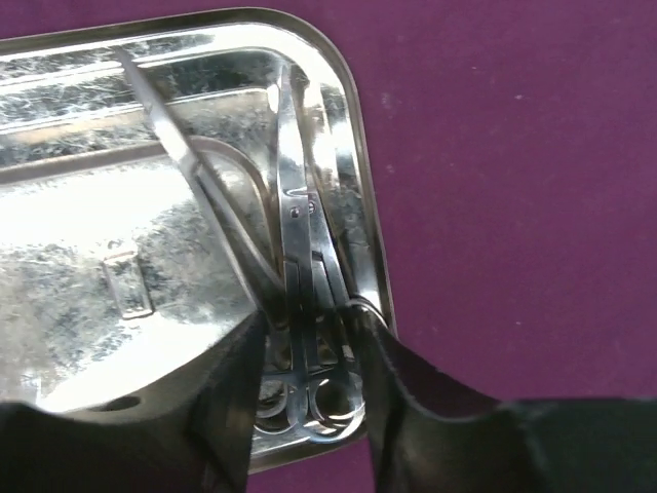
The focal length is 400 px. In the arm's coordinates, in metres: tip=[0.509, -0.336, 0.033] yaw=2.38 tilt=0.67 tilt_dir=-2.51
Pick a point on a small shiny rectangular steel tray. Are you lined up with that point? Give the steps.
Small shiny rectangular steel tray: at (119, 288)
Spot straight below the gripper: (313, 315)
Error right in the picture ≈ -0.070 m
Error up in the picture ≈ 0.011 m
Picture right, in the arm's axes = (cos(yaw), sin(yaw)) = (cos(2.38), sin(2.38)) = (-0.724, 0.690)
Picture up, in the arm's axes = (-sin(yaw), cos(yaw)) = (-0.690, -0.724)
Move = error right × picture right + error up × picture up = -0.070 × (-0.724, 0.690) + 0.011 × (-0.690, -0.724) = (0.043, -0.056) m
Goal = tip + move = (0.509, -0.336) + (0.043, -0.056) = (0.552, -0.392) m
Length of the move = √(0.043² + (-0.056)²) = 0.071 m
Lined up (within 0.02 m)? 0.071 ≥ 0.02, so no
